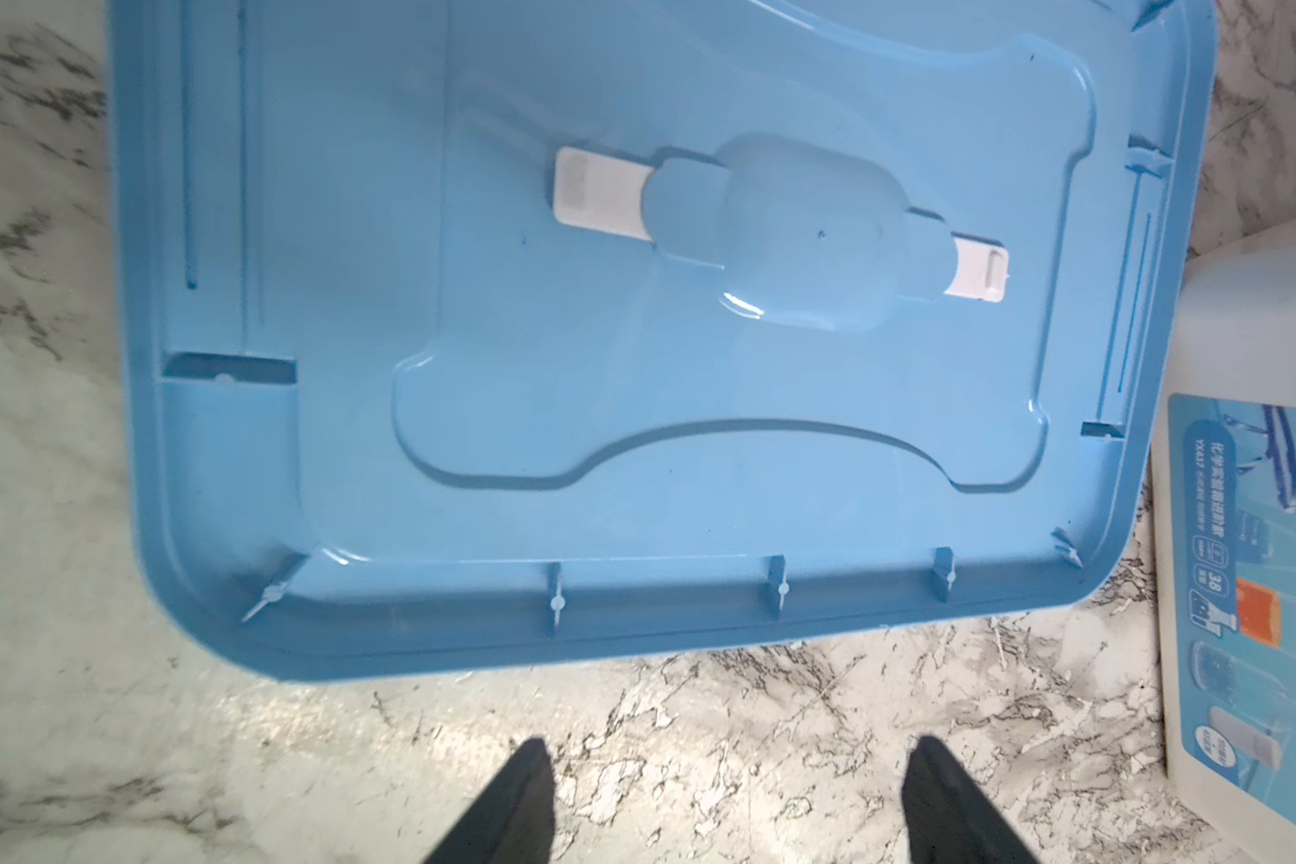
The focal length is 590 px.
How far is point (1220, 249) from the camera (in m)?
0.263
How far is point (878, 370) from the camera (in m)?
0.211
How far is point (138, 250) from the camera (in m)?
0.125
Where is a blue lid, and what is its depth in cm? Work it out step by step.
Pixel: (679, 352)
Opposite edges: (119, 286), (1178, 286)
Apparent span = 1178 − 119 = 1059 px
True span ≈ 34.3 cm
Depth = focal length × true span / apparent span = 590 × 34.3 / 1059 = 19.1 cm
